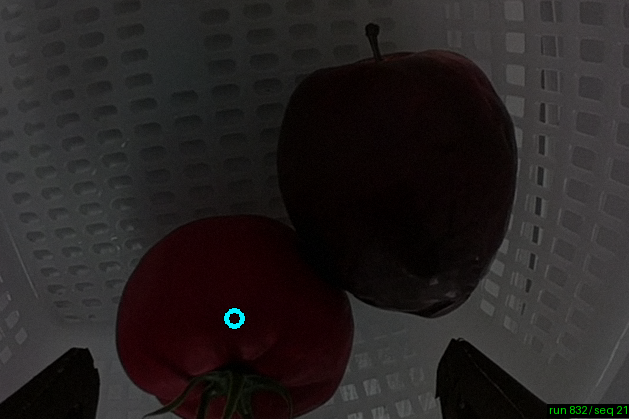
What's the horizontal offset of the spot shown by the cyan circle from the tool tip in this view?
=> 0.8 centimeters left
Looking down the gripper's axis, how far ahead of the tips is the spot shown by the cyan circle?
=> ~1.4 centimeters
